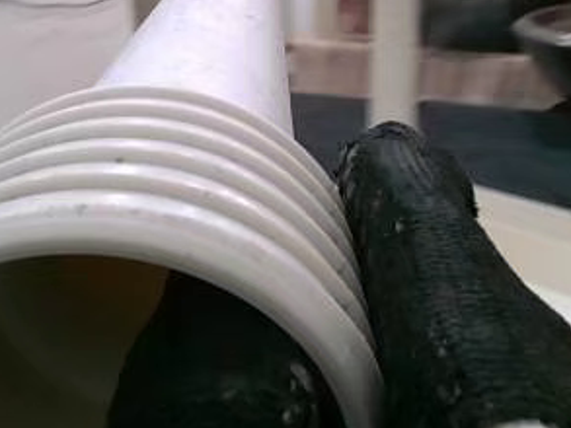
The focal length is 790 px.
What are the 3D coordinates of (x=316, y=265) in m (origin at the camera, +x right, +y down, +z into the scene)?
(0.003, 0.004, 0.068)

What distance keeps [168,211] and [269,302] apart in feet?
0.03

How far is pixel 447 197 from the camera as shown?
0.08 metres

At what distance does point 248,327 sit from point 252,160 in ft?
0.07

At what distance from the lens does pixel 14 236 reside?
60 millimetres

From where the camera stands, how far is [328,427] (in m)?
0.07

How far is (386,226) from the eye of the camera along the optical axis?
0.250 ft

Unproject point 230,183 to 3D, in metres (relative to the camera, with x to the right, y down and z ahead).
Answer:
(-0.005, -0.003, 0.070)

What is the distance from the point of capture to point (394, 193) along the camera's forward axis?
80 mm

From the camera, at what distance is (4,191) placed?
66 millimetres

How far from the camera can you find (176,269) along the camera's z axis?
6.1 cm

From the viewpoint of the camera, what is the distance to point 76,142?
72mm

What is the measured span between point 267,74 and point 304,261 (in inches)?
2.38

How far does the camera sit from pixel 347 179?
0.09 metres

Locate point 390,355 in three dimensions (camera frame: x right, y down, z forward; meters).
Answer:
(0.008, 0.011, 0.065)
